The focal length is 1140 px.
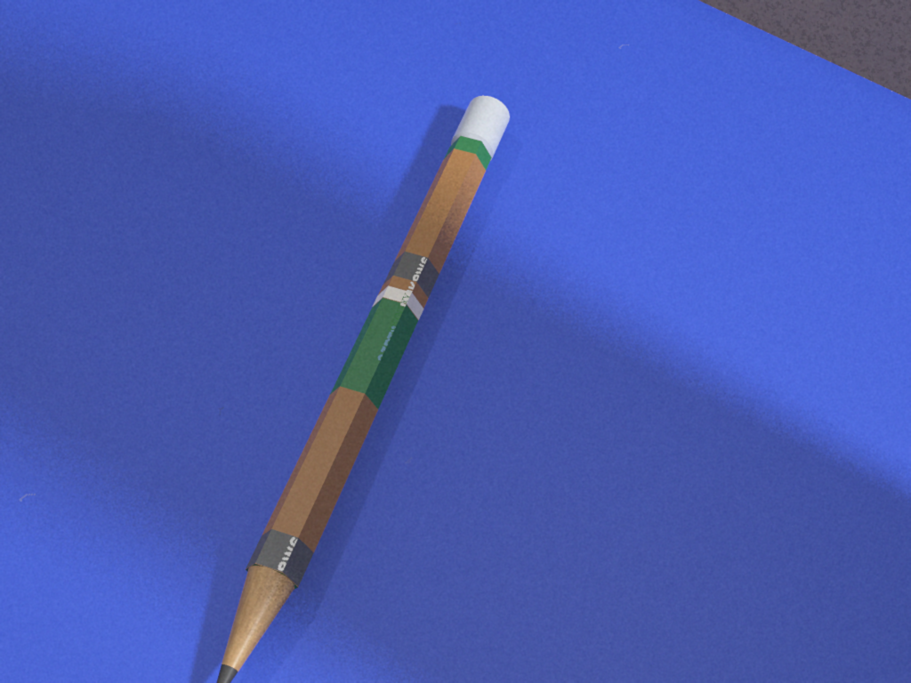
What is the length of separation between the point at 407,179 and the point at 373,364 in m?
0.056

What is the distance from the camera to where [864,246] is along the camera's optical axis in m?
0.239

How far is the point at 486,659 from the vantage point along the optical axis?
187 mm

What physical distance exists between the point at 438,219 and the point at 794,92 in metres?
0.096

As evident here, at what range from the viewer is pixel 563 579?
7.68 inches

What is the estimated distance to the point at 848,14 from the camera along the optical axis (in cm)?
26.1

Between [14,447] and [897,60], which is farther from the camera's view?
[897,60]

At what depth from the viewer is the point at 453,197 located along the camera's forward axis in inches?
9.20

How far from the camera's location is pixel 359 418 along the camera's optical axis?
20.4 cm

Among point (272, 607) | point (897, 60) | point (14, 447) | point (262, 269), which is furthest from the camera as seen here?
point (897, 60)

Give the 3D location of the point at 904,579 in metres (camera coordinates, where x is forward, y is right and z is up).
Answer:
(0.196, 0.077, -0.041)

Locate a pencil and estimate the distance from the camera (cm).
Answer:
(362, 384), 20.7 cm

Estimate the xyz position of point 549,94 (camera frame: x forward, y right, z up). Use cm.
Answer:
(26.5, 2.2, 5.7)

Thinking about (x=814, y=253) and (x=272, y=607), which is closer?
(x=272, y=607)

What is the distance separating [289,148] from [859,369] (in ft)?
0.424

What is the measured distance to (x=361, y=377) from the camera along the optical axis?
208mm

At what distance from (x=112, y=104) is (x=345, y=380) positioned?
10.1 cm

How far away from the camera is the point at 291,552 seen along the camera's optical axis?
0.615 feet
